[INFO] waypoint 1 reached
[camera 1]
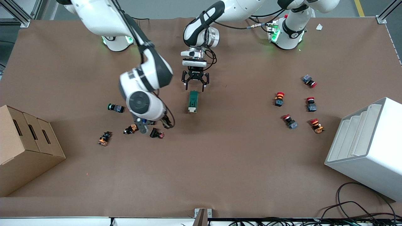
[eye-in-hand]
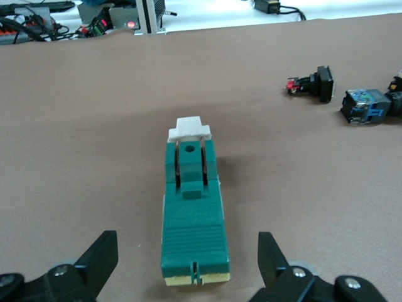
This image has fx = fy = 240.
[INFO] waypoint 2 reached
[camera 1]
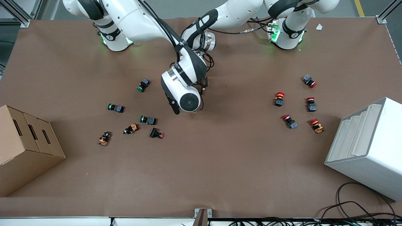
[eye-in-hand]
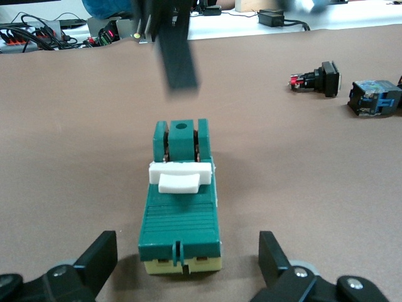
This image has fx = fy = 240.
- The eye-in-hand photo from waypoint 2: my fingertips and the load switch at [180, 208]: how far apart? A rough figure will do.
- 4 centimeters
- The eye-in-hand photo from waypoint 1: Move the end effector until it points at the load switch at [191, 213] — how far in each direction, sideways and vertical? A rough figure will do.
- right: 0 centimeters and up: 2 centimeters
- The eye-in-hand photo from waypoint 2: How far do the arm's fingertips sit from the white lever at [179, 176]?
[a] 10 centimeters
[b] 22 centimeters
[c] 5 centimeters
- c
